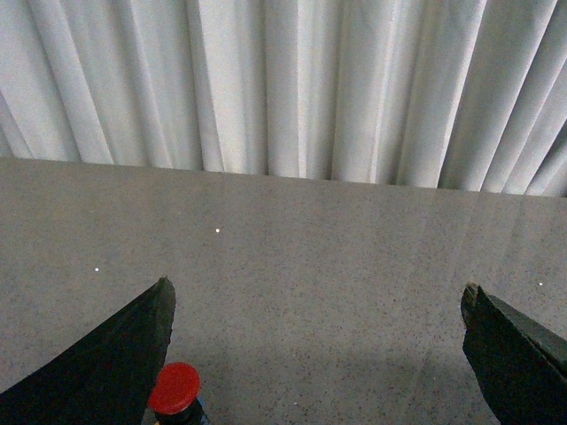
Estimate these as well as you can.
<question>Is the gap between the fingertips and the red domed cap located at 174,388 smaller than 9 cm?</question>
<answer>No.</answer>
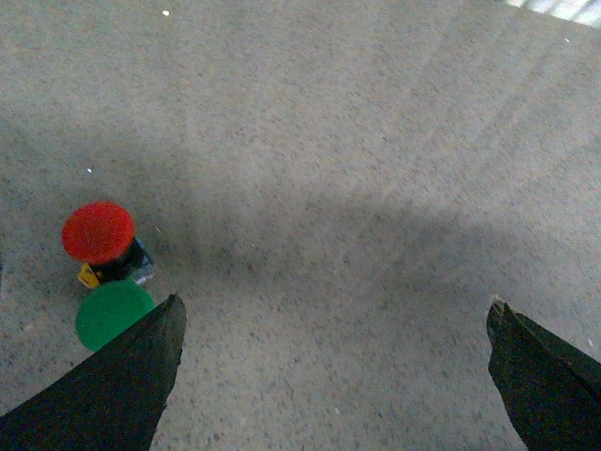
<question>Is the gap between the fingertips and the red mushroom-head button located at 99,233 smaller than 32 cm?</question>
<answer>Yes.</answer>
